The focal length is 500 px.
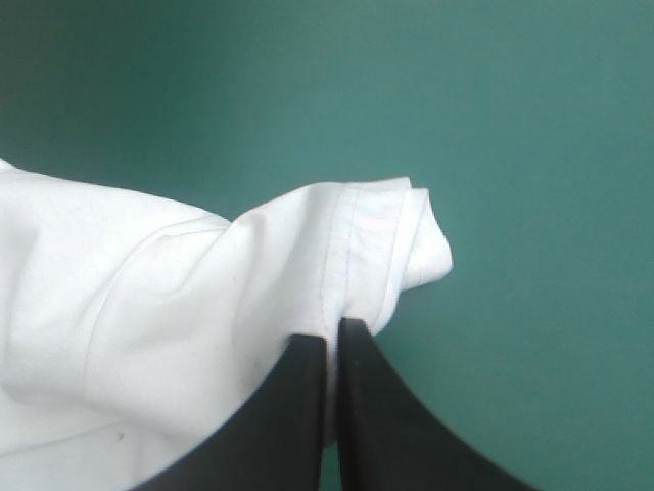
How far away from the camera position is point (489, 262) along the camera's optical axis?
22.9 centimetres

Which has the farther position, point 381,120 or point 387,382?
point 381,120

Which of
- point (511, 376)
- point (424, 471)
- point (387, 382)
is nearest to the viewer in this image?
point (424, 471)

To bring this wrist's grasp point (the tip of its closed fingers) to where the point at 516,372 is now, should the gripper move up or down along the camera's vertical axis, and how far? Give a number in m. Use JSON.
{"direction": "down", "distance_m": 0.034}

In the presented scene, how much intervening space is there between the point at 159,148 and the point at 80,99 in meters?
0.044

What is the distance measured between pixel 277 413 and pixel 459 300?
0.162m

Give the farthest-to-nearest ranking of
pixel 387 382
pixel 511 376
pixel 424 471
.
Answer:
1. pixel 511 376
2. pixel 387 382
3. pixel 424 471

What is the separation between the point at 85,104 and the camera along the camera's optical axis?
0.774 ft

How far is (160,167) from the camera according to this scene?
0.760 ft

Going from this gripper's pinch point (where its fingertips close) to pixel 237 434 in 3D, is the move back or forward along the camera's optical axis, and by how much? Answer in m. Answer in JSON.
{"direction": "back", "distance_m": 0.050}

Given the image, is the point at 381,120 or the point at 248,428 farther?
the point at 381,120

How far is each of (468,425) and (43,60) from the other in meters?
0.254

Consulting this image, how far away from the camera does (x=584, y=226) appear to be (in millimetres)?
234

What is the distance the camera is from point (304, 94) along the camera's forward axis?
24.1 cm

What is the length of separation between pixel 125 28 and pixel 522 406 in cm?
25.1

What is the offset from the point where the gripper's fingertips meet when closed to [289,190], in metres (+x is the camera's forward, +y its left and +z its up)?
(0.110, 0.018, 0.046)

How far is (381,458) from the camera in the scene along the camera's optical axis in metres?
0.066

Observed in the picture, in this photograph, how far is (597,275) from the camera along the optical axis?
9.05 inches

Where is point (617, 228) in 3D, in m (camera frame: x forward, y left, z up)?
(0.234, -0.134, -0.003)

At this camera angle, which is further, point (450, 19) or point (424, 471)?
point (450, 19)

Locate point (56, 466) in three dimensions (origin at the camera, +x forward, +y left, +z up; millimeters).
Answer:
(207, 109, -100)

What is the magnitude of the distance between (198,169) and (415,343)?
0.125 m

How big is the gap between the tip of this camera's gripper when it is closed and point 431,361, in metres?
0.112

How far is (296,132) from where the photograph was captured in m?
0.237

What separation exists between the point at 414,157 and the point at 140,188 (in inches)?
5.00

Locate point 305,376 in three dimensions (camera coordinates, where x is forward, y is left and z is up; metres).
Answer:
(0.090, 0.004, -0.028)

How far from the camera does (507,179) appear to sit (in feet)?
0.776
